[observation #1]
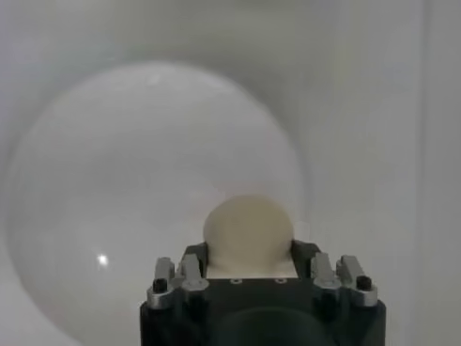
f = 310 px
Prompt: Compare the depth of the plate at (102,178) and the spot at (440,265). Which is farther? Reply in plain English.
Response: The spot at (440,265) is farther.

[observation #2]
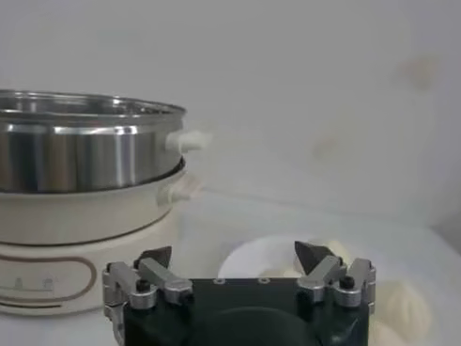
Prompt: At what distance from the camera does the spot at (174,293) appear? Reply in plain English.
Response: Estimated at 144 millimetres.

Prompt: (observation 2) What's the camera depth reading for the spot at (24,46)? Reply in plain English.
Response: Estimated at 774 millimetres.

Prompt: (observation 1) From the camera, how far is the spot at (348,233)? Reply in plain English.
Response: Somewhere near 416 millimetres.

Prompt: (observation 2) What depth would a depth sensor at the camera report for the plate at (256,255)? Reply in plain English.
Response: Around 478 millimetres.

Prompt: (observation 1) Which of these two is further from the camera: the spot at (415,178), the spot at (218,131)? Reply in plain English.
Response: The spot at (415,178) is more distant.

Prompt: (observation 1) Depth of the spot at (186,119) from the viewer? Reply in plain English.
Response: About 348 millimetres from the camera.

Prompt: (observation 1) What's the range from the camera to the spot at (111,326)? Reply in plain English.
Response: About 330 millimetres.

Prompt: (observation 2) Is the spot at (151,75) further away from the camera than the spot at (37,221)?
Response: yes

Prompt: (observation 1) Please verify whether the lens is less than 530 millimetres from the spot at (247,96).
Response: yes

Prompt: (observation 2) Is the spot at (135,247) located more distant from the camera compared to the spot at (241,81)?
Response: no

